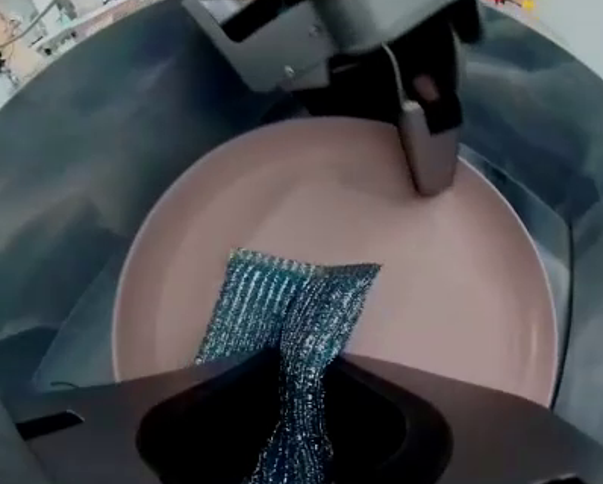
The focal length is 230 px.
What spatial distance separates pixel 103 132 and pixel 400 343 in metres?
0.219

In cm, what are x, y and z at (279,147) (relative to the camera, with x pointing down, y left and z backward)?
(-6.3, 1.5, -14.7)

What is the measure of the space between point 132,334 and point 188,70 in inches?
6.34

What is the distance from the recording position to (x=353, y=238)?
152 millimetres

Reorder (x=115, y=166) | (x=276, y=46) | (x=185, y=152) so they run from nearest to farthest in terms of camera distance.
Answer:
(x=276, y=46) < (x=115, y=166) < (x=185, y=152)

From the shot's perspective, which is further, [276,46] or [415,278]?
[415,278]

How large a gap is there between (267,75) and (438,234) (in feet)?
0.477

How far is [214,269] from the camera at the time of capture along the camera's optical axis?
139mm

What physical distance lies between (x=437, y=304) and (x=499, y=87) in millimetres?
182

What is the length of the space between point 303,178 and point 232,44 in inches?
3.60

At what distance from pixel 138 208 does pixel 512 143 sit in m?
0.309

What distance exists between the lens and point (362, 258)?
14.9 centimetres

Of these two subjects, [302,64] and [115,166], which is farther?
[115,166]

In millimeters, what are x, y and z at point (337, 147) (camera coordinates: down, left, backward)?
(-65, -25, -150)

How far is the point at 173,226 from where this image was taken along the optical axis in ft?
0.419

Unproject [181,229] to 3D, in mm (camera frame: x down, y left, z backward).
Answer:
(-7, 73, -131)

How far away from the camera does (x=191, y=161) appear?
14.6 centimetres

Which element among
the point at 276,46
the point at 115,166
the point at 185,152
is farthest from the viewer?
the point at 185,152

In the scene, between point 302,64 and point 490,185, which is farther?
point 490,185

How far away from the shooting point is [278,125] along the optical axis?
141mm

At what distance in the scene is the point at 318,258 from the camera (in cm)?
14.9

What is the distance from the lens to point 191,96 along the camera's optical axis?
126 millimetres

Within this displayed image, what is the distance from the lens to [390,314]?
0.454ft
